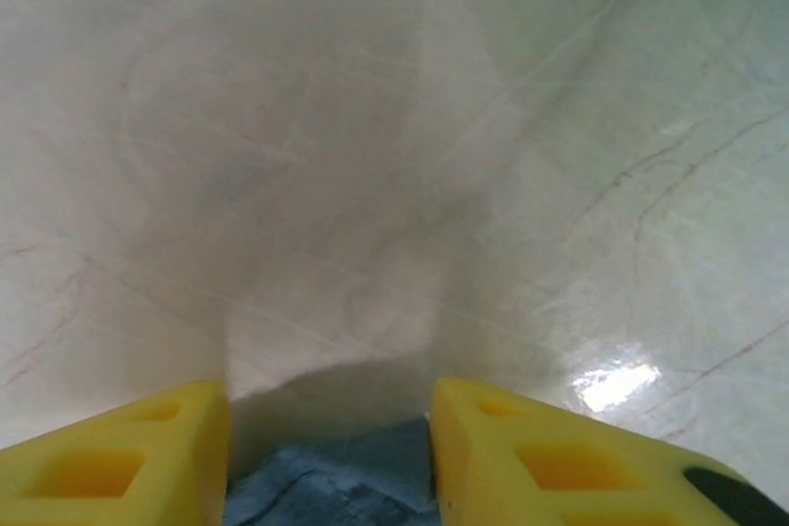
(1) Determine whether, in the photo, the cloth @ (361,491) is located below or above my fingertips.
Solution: Below.
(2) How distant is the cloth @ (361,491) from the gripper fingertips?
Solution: About 15 millimetres.
